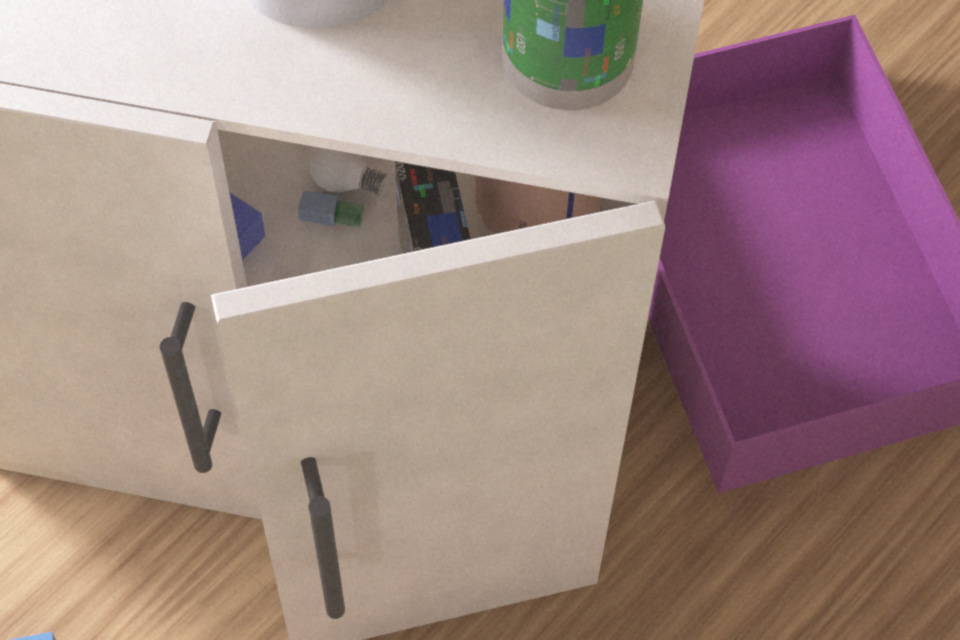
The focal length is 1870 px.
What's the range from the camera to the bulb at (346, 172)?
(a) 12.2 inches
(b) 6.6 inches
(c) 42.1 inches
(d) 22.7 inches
(c) 42.1 inches
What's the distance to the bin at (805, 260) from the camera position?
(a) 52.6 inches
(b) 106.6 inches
(a) 52.6 inches
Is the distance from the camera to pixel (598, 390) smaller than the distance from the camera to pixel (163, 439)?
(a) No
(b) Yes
(b) Yes
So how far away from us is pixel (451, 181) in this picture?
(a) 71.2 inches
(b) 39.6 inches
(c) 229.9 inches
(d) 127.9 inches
(b) 39.6 inches
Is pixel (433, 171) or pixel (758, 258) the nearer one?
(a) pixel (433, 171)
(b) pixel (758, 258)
(a) pixel (433, 171)
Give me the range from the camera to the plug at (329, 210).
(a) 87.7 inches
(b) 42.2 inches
(b) 42.2 inches
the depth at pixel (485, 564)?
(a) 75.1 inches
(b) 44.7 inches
(b) 44.7 inches
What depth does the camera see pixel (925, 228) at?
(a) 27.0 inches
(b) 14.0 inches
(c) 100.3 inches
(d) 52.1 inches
(d) 52.1 inches
